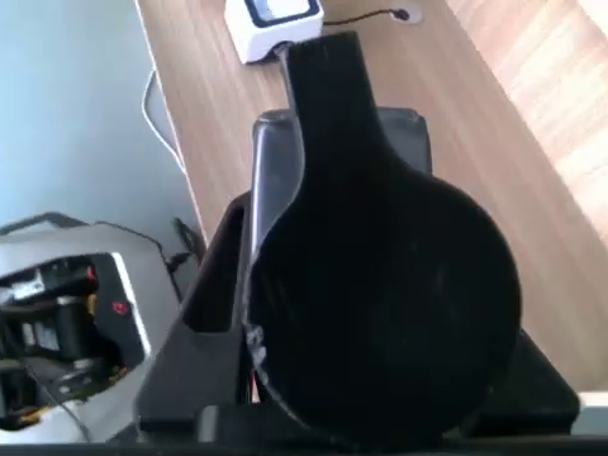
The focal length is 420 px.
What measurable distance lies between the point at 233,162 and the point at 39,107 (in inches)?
46.17

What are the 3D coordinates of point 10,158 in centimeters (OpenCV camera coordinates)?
(-90.4, -21.3, 122.5)

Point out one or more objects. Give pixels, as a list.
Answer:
- can [390, 291]

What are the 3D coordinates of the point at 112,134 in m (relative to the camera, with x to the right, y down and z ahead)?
(-0.621, -0.302, 1.305)

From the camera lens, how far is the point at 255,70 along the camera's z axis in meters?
0.56

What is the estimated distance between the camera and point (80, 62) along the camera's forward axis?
1.41m

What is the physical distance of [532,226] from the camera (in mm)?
527

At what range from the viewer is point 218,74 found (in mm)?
546

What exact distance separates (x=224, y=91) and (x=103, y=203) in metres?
0.84

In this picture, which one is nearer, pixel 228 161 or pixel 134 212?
pixel 228 161

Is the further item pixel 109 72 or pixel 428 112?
pixel 109 72

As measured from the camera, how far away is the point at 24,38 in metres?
1.40

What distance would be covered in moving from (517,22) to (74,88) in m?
1.34

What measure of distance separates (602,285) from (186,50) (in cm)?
60.3

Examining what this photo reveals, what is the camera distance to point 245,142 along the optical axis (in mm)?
511

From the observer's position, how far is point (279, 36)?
1.735 feet

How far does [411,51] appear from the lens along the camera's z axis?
0.62 meters

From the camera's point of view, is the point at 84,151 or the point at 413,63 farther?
the point at 84,151
